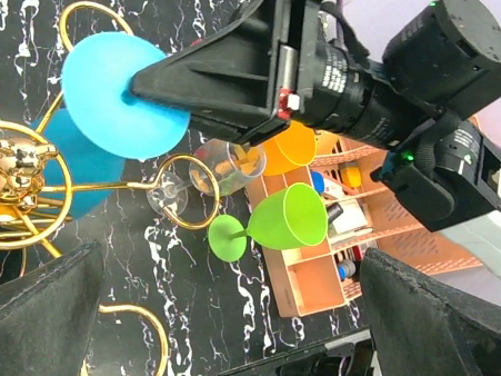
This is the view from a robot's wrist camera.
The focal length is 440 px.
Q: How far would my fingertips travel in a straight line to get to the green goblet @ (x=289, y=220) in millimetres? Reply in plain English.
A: 444 mm away.
